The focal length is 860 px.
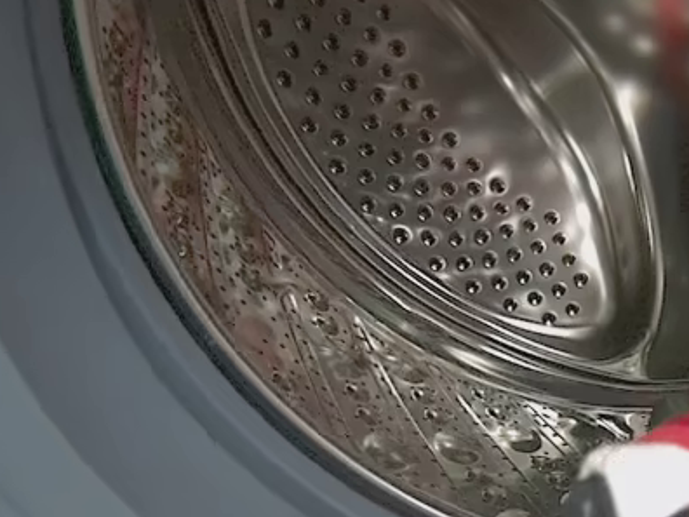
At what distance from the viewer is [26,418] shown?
0.538 feet

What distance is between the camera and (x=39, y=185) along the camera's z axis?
0.173 meters

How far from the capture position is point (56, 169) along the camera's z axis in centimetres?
17.9

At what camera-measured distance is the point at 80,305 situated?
18.6cm

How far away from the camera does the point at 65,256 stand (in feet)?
0.597

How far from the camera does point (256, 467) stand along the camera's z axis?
0.749 feet

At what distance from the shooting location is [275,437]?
0.811 ft
